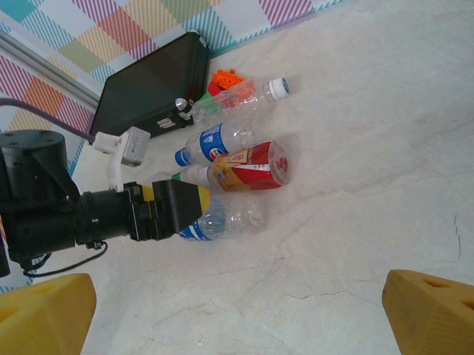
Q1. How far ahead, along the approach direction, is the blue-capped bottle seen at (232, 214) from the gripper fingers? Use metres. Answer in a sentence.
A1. The along-axis distance from the fingertips to the blue-capped bottle seen at (232, 214) works out to 0.258m.

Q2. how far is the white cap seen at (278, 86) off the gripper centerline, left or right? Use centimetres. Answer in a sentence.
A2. In the left-right direction, the white cap seen at (278, 86) is displaced from the claw by 6.4cm right.

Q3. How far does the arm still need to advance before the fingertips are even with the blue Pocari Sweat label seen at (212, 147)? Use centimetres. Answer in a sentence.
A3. Ignoring sideways offset, the blue Pocari Sweat label seen at (212, 147) is ahead of the fingertips along the approach axis by 35.5cm.

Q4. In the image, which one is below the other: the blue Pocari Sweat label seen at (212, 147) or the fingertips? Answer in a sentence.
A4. The fingertips appear below the blue Pocari Sweat label seen at (212, 147) in the image.

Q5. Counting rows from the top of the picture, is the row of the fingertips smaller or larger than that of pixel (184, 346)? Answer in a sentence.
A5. The row number is smaller for the fingertips.

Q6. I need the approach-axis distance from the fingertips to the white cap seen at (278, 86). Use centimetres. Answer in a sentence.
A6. The gripper's remaining advance to be level with the white cap seen at (278, 86) is 38.2cm.

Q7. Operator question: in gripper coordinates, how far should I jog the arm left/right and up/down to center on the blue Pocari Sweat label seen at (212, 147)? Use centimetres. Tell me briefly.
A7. Shift 3.5cm left and 8.3cm down.

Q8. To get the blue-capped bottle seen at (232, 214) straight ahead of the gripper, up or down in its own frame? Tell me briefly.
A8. It's down.

